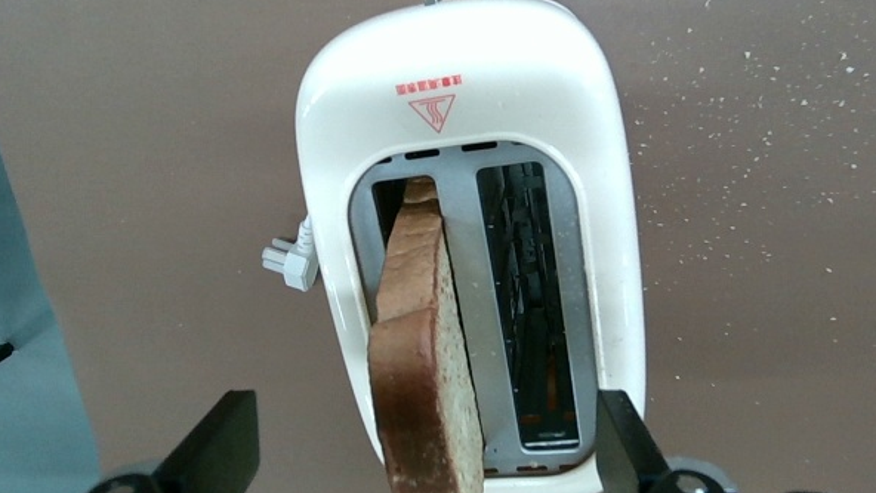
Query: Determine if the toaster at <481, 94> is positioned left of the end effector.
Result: no
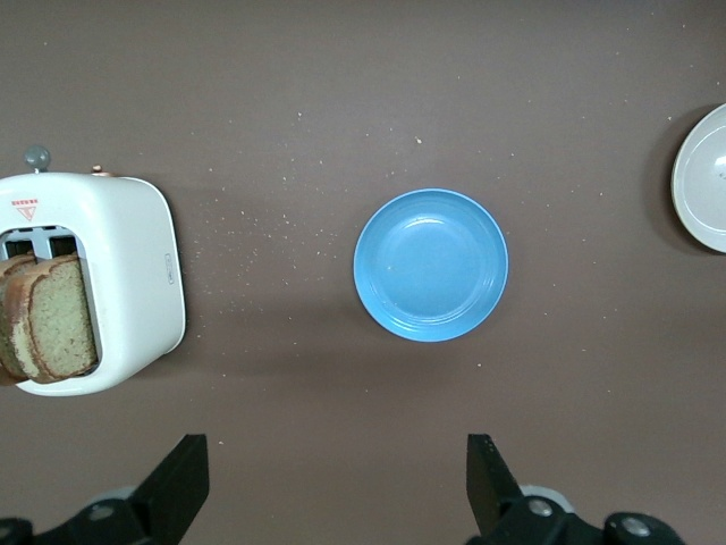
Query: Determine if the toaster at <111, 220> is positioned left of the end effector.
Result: yes
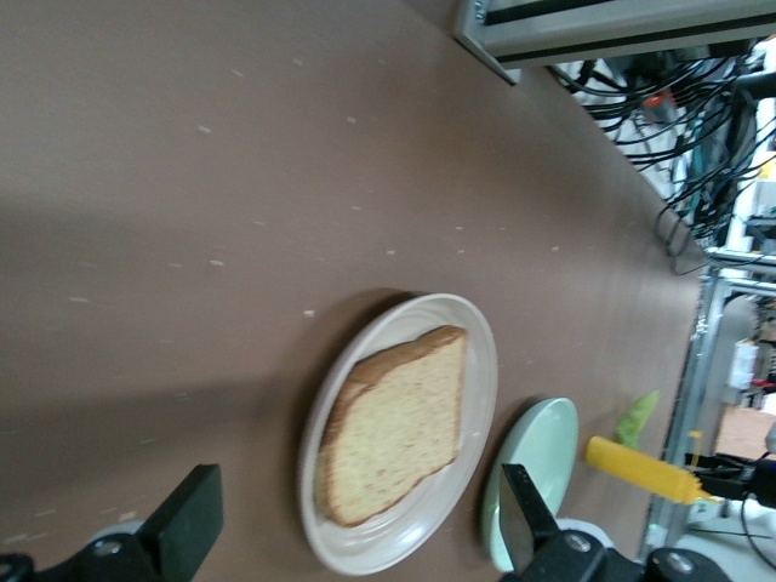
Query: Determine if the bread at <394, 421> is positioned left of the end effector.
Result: no
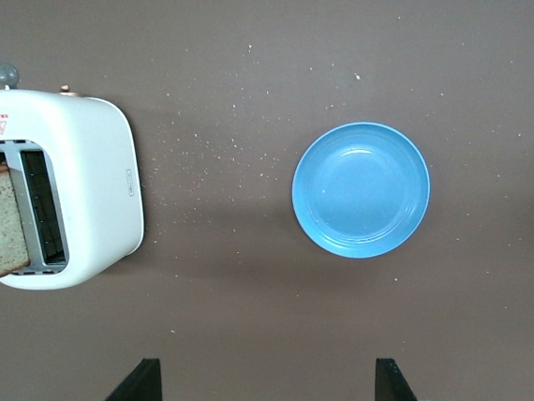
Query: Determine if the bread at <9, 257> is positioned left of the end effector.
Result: yes
